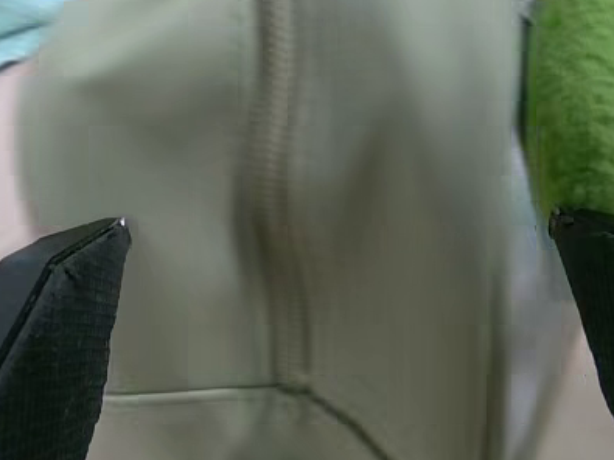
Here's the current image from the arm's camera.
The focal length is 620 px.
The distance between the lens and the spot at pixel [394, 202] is 99 millimetres.
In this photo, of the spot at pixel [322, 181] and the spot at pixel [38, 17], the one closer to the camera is the spot at pixel [322, 181].
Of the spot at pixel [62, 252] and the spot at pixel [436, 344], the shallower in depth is the spot at pixel [62, 252].
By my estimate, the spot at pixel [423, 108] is 91 millimetres from the camera.
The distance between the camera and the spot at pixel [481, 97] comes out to 94 millimetres.
